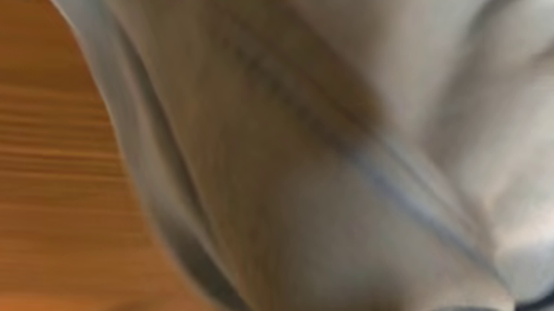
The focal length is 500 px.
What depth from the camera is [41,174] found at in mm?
165

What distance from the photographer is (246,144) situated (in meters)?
0.142

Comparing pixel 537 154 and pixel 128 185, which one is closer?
pixel 537 154

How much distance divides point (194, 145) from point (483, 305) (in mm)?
113

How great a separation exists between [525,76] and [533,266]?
0.069 m

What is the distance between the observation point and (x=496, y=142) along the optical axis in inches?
5.40

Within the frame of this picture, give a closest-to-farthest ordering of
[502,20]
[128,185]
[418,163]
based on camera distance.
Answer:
[502,20] < [418,163] < [128,185]

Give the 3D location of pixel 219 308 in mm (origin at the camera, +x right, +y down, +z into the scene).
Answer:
(-21, 58, 188)

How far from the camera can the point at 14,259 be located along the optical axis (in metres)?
0.187

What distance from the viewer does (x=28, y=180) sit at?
167mm

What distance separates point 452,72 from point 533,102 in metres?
0.025

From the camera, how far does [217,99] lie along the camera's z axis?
0.457 ft

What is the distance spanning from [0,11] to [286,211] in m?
0.090

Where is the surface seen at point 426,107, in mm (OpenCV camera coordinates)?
(41, -13, 134)

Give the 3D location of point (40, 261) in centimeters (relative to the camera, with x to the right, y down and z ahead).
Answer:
(-8.4, 3.8, 18.6)

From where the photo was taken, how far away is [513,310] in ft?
0.550

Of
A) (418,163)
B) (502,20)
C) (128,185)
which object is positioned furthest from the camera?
(128,185)

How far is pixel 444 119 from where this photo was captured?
13.5cm

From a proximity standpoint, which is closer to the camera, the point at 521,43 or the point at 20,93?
the point at 521,43

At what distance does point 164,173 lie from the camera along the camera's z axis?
6.10 inches

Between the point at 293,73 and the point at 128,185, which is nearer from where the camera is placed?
the point at 293,73

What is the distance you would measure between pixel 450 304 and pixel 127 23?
13.3 cm

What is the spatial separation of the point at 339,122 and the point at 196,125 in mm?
40
